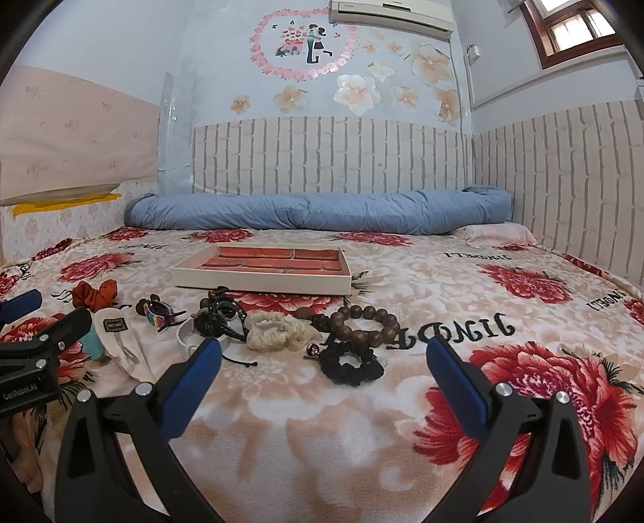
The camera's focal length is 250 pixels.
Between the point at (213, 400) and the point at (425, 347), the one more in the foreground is the point at (213, 400).
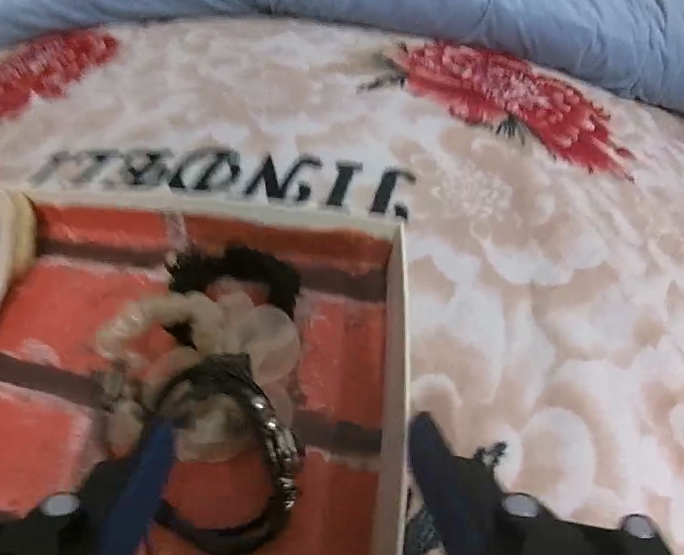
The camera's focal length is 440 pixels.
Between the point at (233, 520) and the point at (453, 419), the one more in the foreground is the point at (233, 520).
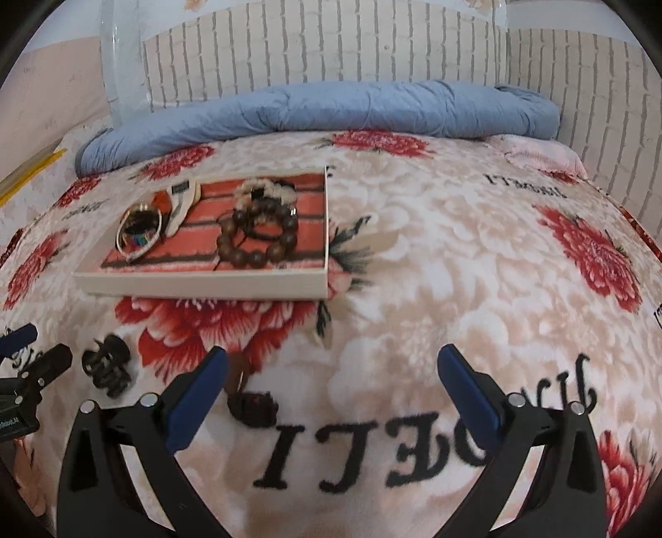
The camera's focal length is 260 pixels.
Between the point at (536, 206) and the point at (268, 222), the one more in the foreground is the point at (268, 222).
